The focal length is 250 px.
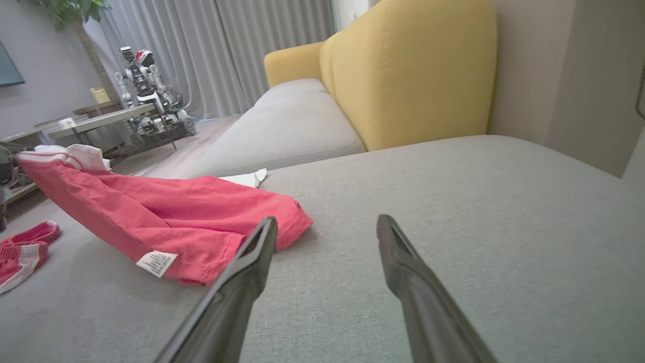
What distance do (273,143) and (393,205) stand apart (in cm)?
51.5

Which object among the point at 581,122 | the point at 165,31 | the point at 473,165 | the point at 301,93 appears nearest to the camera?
the point at 473,165

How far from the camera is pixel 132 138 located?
2642 mm

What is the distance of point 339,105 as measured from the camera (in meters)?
1.302

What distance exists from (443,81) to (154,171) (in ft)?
7.008

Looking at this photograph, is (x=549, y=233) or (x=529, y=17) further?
(x=529, y=17)

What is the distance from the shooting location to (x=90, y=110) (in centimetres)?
236.1

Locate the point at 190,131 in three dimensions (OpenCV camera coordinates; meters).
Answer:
(-1.522, -0.572, 2.890)

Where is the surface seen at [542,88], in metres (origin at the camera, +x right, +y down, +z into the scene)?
(0.423, -0.178, 0.467)

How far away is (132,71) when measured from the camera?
2.467 meters

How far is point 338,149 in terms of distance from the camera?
2.347 ft

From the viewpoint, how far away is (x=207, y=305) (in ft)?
0.212

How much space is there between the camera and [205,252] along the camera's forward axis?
0.266 metres

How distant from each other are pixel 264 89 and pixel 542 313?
383.6 cm

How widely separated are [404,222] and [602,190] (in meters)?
0.253

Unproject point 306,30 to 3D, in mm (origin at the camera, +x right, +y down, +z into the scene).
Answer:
(-215, -2008, 3318)

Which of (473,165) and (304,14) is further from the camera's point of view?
(304,14)

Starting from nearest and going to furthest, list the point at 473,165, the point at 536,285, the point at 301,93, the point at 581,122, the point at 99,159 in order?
the point at 536,285
the point at 99,159
the point at 473,165
the point at 581,122
the point at 301,93

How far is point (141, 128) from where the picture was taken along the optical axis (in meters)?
2.701

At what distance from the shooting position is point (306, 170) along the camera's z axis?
0.483 metres

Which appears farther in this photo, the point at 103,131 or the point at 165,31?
the point at 165,31

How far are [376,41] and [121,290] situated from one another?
0.637m

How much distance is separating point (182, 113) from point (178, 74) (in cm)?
88.6
